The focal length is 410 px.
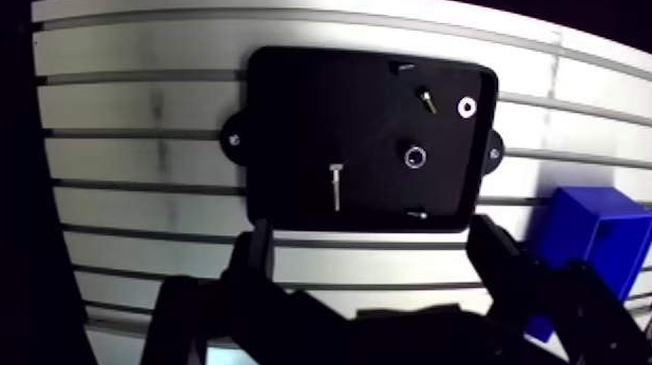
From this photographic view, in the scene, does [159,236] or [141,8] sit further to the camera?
[159,236]

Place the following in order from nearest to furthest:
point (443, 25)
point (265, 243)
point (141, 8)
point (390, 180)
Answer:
point (265, 243) → point (141, 8) → point (443, 25) → point (390, 180)

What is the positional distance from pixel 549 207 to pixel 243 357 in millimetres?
361

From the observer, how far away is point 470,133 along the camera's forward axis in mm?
332

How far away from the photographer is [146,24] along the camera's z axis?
0.919ft

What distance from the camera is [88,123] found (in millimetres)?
307

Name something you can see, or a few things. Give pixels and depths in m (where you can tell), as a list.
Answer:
- small screw [425, 98]: 0.310 m
- dark ring-shaped nut [415, 156]
- black tray [310, 106]: 0.314 m
- white washer [465, 107]: 0.323 m
- silver bolt [337, 187]: 0.331 m

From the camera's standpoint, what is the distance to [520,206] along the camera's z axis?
1.213ft

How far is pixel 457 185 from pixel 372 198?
0.256 feet

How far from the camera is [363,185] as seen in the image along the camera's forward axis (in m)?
0.34

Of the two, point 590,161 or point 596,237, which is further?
point 596,237

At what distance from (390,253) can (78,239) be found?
31.3cm

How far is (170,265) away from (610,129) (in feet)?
1.53

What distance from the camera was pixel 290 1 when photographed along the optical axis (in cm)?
28.4

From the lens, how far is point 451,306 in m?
0.41

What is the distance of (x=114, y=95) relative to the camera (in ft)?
0.99

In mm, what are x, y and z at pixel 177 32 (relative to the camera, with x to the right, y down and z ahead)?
(-114, -118, 285)

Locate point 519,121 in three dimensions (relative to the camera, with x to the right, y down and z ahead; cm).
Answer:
(17.5, -5.4, 33.4)
